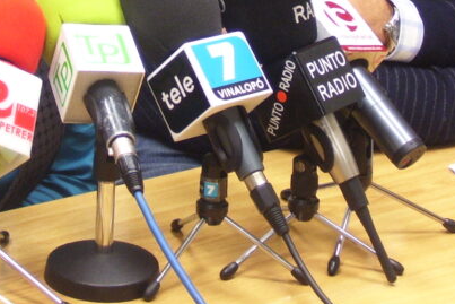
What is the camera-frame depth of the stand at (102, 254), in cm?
172.0
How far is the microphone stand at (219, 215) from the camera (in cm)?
178.1
